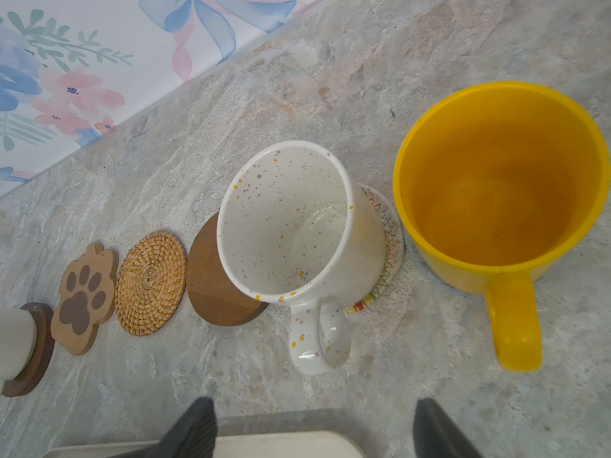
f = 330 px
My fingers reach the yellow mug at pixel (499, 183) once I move 12.8 cm to the right, 1.4 cm up and 14.7 cm forward.
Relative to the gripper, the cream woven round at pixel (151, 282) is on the left.
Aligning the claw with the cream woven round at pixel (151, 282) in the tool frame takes 17.2 cm to the left and 12.4 cm down.
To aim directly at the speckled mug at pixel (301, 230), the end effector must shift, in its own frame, down.
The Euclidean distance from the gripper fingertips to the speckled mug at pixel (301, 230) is 19.1 cm.
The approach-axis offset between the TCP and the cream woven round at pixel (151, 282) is 23.7 cm.
